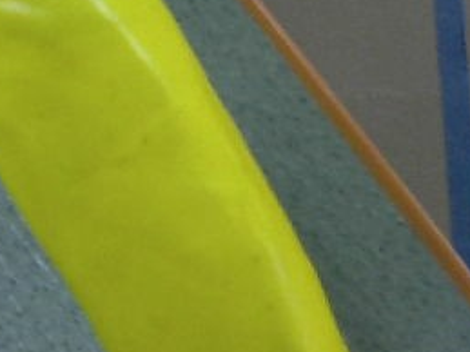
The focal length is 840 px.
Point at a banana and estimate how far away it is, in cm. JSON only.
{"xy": [111, 140], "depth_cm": 15.6}
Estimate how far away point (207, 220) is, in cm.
15.2
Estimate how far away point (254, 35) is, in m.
0.195
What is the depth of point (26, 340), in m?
0.184
